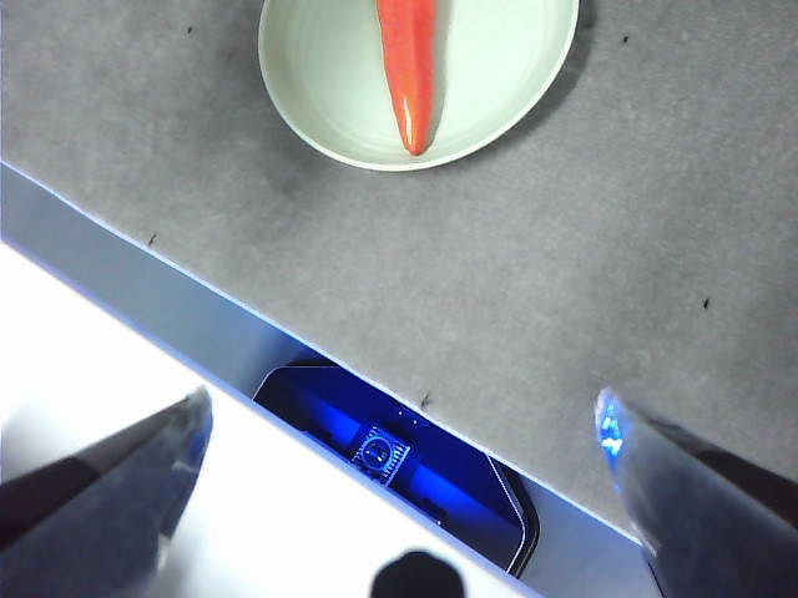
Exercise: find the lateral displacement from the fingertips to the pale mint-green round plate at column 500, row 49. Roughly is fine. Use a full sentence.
To be in line with the pale mint-green round plate, the fingertips should slide 0.06 meters to the right.
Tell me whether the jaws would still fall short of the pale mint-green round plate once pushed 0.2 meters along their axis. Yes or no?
Yes.
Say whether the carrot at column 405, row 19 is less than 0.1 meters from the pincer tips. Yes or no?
No.
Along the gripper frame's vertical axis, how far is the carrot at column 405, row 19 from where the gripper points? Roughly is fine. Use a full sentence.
The up/down offset of the carrot at column 405, row 19 from the tool axis, in the end effector's frame, is 0.11 meters up.
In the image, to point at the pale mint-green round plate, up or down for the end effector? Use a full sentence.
In the gripper's camera frame, the direction toward the pale mint-green round plate is up.
